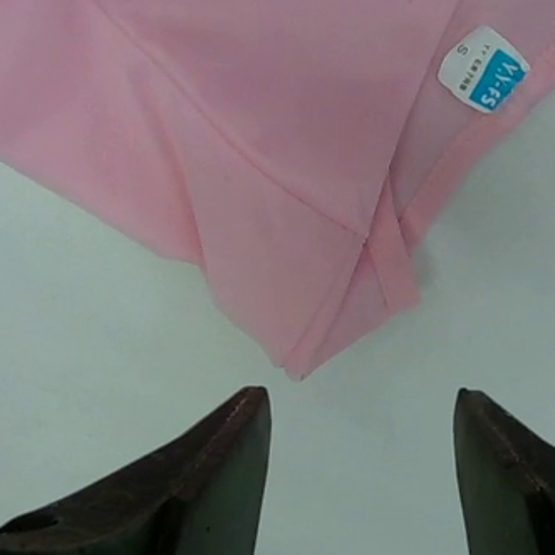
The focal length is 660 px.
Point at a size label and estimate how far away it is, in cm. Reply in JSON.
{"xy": [483, 69], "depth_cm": 23.5}
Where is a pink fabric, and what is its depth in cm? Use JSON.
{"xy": [215, 77], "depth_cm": 21.8}
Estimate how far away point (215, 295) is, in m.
0.253
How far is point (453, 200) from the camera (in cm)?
26.2
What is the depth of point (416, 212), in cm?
25.9
